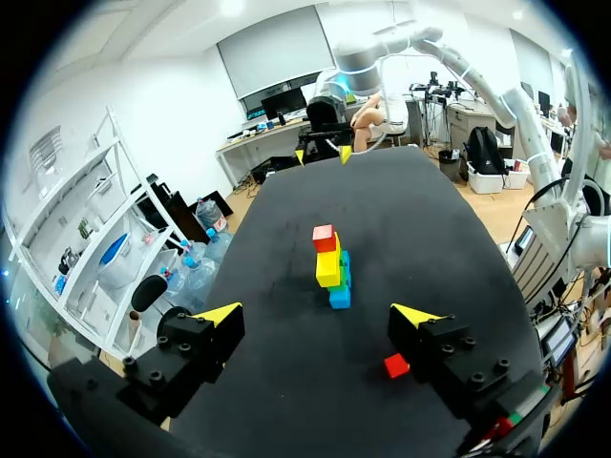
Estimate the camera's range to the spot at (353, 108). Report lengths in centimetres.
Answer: 227.7 centimetres
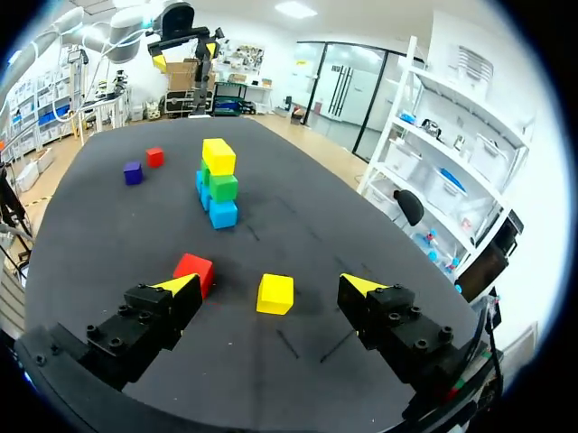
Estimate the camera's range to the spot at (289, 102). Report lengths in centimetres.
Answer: 440.0 centimetres
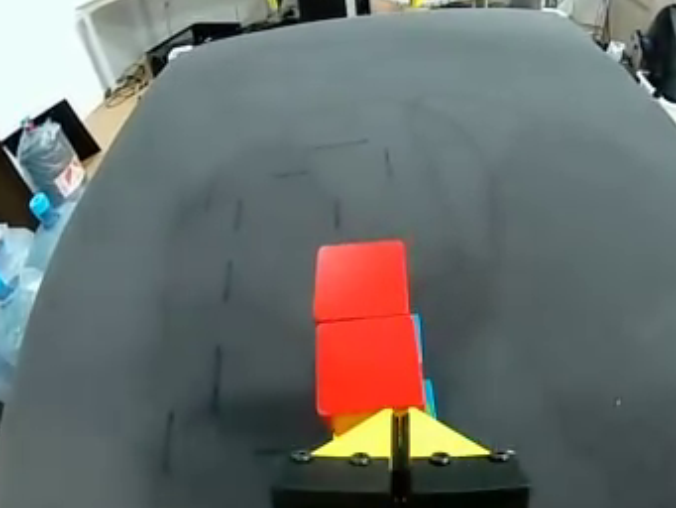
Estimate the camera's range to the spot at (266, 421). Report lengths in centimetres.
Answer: 23.1 centimetres
